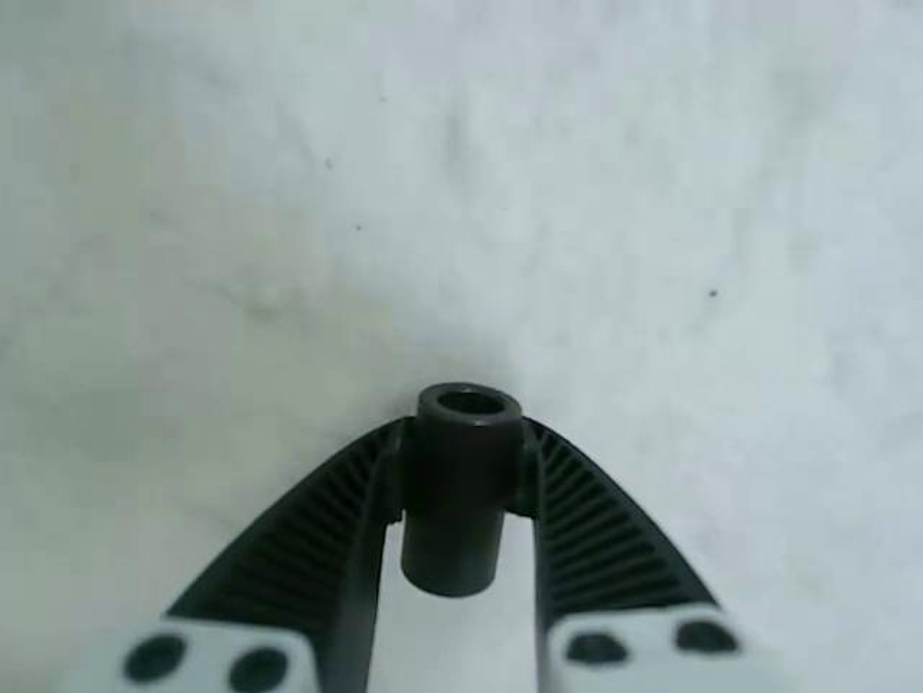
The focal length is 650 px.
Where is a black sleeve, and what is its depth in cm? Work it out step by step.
Position in the image: (459, 484)
Opposite edges: (440, 595), (480, 385)
Size in the image = sqrt((480 - 440)**2 + (595 - 385)**2) = 214 px
True size ~ 3.8 cm
Distance = focal length * true size / size in the image = 650 * 3.8 / 214 = 11.5 cm
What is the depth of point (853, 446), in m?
0.13
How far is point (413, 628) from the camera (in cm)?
14.2
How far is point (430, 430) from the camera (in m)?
0.11
